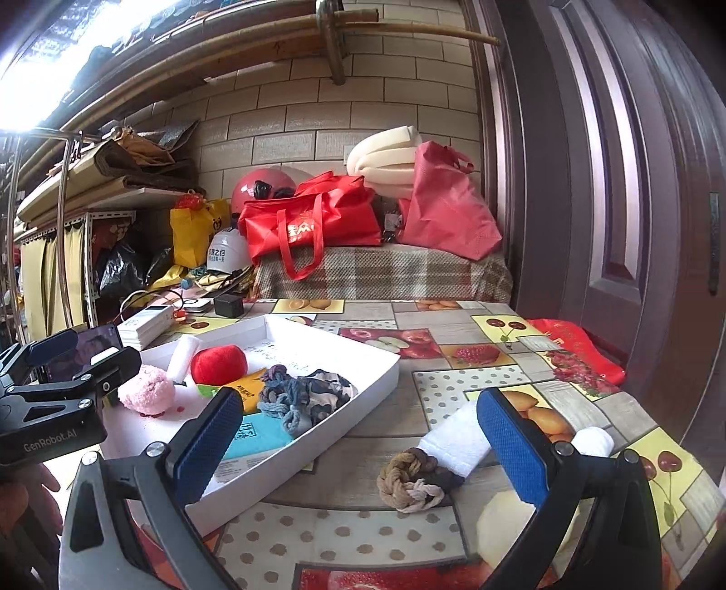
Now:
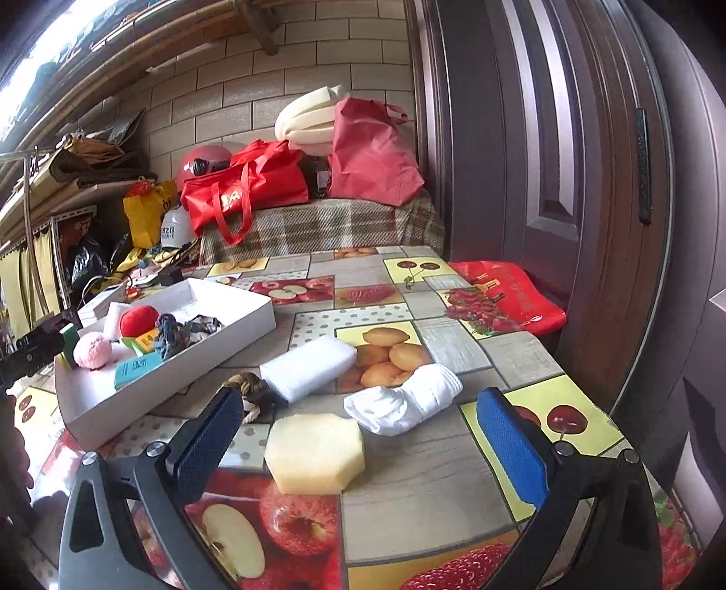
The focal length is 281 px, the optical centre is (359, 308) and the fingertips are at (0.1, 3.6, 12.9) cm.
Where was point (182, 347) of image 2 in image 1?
[307, 412]
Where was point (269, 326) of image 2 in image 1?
[392, 387]
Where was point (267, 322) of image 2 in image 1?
[393, 383]
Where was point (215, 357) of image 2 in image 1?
[347, 425]
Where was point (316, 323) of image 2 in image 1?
[440, 385]
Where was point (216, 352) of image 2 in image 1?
[350, 419]
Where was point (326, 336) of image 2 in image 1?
[465, 402]
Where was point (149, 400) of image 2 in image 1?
[270, 484]
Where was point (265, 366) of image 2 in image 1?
[428, 441]
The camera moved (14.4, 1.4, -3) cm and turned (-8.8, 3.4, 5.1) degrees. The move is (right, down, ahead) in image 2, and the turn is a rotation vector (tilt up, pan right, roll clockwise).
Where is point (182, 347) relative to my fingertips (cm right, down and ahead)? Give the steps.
In image 1: (307, 412)
Lens distortion: too large to triangulate
Depth by eye ≈ 26.3 cm
Right of the camera ≈ -19.5 cm
Down from the camera ≈ 4.3 cm
Offset = (right, down, depth) − fingertips = (-19.5, 4.3, 26.3) − (0.1, 3.6, 12.9) = (-19.6, 0.7, 13.4) cm
Between the fingers? no
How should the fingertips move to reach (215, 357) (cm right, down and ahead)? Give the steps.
In image 1: (347, 425)
Lens distortion: too large to triangulate
Depth by eye ≈ 28.2 cm
Right of the camera ≈ -16.2 cm
Down from the camera ≈ 5.5 cm
Offset = (right, down, depth) − fingertips = (-16.2, 5.5, 28.2) − (0.1, 3.6, 12.9) = (-16.3, 1.9, 15.3) cm
Between the fingers? no
